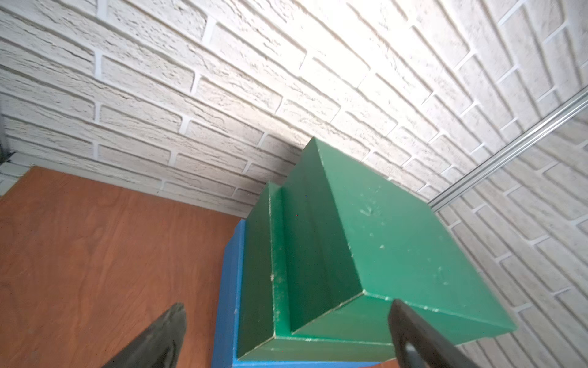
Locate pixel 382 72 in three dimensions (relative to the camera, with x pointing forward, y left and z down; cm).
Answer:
(44.3, -19.9, -23.3)

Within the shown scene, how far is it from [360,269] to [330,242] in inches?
1.79

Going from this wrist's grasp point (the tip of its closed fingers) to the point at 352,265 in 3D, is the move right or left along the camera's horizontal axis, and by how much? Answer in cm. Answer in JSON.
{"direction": "right", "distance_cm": 5.9}

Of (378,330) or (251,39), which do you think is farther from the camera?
(251,39)

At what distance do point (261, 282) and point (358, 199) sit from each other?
17.7 cm

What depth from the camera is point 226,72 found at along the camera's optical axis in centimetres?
39.5

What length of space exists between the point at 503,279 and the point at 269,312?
2.515 feet

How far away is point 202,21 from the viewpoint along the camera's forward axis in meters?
0.337

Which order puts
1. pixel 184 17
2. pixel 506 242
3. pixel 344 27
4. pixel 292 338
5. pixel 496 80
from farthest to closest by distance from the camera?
pixel 506 242, pixel 496 80, pixel 344 27, pixel 184 17, pixel 292 338

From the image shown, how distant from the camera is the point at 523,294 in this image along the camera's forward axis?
0.575 meters

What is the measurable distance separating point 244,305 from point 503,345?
769 mm

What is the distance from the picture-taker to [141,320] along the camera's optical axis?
1.179ft

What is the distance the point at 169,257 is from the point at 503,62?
856 mm

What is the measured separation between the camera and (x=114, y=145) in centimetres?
45.2

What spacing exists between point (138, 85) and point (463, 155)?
0.892 metres

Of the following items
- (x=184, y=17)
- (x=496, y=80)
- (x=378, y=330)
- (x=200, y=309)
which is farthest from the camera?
(x=496, y=80)

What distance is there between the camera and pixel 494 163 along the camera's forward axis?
0.677 metres

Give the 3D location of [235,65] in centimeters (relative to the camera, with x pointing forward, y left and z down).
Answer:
(38.9, 10.2, -21.7)

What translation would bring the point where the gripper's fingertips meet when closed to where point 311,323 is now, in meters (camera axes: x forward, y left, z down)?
(0.127, -0.023, 0.086)

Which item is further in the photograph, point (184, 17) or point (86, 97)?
point (86, 97)

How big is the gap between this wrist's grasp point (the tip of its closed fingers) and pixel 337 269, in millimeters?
128

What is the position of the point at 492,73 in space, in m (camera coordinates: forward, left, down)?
(0.486, -0.478, -0.253)

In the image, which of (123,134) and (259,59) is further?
(123,134)

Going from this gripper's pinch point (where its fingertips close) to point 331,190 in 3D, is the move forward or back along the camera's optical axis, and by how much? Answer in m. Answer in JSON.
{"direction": "forward", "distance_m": 0.164}

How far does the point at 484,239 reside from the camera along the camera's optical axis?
0.673m

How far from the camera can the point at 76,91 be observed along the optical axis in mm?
376

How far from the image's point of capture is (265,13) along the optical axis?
0.343m
